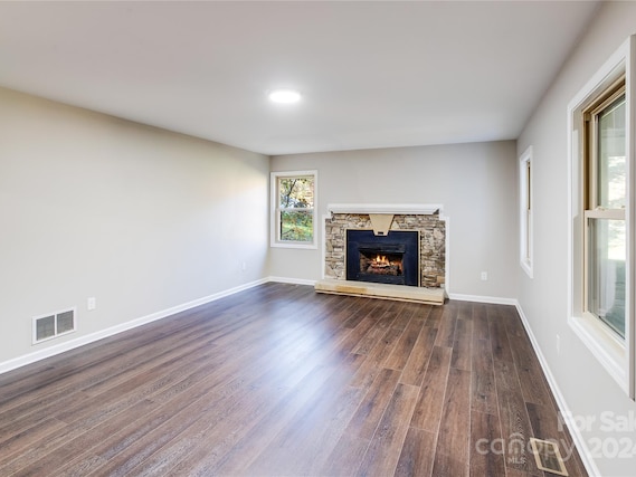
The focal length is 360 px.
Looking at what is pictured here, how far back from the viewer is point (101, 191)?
12.1ft

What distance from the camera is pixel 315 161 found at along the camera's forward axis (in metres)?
6.27

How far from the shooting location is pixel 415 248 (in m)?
5.68

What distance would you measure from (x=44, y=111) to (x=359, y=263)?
4.59 m

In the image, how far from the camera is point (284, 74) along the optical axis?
2.66 metres

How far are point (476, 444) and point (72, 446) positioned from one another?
2.31 metres

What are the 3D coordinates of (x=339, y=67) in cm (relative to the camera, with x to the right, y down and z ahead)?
(15, -121, 254)

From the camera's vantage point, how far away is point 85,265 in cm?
357

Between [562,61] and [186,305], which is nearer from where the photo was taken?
[562,61]

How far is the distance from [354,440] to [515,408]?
3.83 feet

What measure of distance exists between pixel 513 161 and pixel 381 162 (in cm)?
188

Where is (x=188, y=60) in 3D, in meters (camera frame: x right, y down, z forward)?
(-0.88, -1.21, 2.43)

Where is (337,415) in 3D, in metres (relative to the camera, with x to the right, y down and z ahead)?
(0.13, 1.16, 2.35)

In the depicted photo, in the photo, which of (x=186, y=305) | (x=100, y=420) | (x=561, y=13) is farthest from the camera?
(x=186, y=305)

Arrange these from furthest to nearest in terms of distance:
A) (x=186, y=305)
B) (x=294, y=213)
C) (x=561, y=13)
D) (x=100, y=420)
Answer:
(x=294, y=213)
(x=186, y=305)
(x=100, y=420)
(x=561, y=13)

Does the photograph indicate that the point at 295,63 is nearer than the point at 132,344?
Yes

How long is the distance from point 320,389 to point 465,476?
45.4 inches

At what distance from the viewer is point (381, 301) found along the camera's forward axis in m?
5.36

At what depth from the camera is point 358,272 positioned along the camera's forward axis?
6.12 meters

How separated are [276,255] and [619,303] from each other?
5.41 m

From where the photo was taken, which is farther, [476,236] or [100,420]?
[476,236]

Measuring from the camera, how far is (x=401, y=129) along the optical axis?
438cm

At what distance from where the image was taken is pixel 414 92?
305cm
